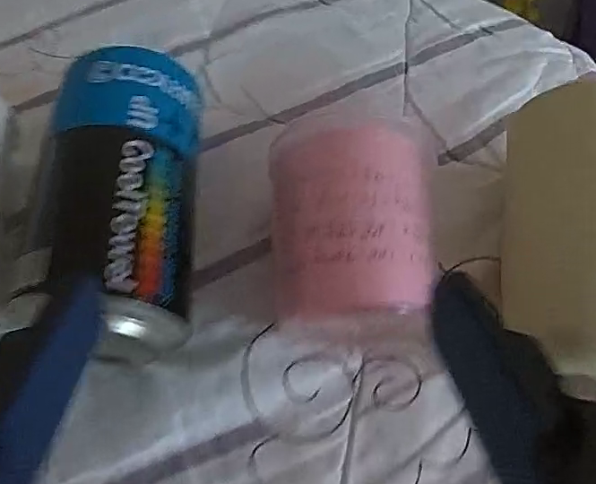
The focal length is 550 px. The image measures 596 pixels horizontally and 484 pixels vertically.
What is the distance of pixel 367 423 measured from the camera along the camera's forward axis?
0.191 meters

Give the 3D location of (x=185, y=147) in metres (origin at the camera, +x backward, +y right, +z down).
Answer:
(-0.198, -0.041, -0.034)

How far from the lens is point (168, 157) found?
18.9cm

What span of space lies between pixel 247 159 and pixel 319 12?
0.112 meters

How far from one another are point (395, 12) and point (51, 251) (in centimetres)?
23.6

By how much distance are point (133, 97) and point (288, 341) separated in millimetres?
106

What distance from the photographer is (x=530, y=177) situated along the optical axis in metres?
0.193

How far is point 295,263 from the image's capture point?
7.17 inches

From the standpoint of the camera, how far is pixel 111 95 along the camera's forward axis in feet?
0.610

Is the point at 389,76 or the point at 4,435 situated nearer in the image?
the point at 4,435

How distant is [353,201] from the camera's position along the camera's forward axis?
0.576ft

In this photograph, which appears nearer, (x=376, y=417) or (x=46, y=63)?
(x=376, y=417)

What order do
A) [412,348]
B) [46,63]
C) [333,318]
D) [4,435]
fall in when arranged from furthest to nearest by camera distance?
[46,63] > [412,348] > [333,318] > [4,435]

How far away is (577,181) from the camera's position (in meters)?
0.174

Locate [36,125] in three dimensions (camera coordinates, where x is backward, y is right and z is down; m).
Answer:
(-0.247, -0.129, -0.054)

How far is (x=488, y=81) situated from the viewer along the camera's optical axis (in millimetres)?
272

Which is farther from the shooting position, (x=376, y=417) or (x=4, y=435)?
(x=376, y=417)

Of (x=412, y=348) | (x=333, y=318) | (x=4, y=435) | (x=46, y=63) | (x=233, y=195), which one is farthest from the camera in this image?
(x=46, y=63)

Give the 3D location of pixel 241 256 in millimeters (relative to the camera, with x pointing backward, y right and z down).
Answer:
(-222, -22, 6)

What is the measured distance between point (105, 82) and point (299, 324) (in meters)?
0.111

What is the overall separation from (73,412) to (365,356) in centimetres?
11.0

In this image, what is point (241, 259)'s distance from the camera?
22.1 cm

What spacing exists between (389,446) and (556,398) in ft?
0.395
